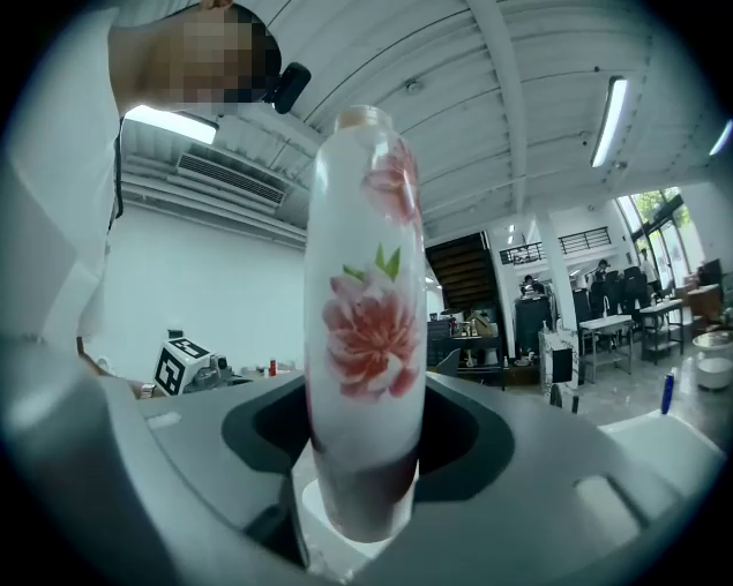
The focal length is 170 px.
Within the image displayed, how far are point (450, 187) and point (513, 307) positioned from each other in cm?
231.3

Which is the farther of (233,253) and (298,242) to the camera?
(298,242)

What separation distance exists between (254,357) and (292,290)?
1.175m

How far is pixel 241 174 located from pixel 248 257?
1164 millimetres

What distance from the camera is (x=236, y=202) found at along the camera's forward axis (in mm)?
1717

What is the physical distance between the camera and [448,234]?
117.88 inches

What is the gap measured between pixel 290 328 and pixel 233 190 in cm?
206.6

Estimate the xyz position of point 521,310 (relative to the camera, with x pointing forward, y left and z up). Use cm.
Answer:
(232.1, -256.4, -30.6)

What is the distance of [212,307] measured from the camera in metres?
1.807

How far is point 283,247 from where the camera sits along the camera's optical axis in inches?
105.57

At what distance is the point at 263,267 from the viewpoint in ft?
7.869

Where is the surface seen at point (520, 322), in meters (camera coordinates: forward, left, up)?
(2.341, -2.570, -0.503)

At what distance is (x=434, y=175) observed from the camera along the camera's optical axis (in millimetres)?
1891

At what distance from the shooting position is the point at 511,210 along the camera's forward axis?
2.277m

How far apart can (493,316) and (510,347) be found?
3.310ft

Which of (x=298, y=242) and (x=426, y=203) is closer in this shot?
(x=426, y=203)

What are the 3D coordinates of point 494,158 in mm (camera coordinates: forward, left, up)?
(1485, -1541, 1617)

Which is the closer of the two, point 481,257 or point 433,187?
point 433,187

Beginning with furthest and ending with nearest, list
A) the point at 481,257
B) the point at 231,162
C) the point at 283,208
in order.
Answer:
the point at 481,257, the point at 283,208, the point at 231,162

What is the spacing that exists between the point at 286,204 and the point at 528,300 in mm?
4097

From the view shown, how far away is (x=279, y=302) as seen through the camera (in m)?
2.535

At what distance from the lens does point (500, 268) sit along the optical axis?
2627 millimetres

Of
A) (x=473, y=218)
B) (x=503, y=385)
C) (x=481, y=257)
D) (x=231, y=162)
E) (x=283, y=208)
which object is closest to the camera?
(x=231, y=162)
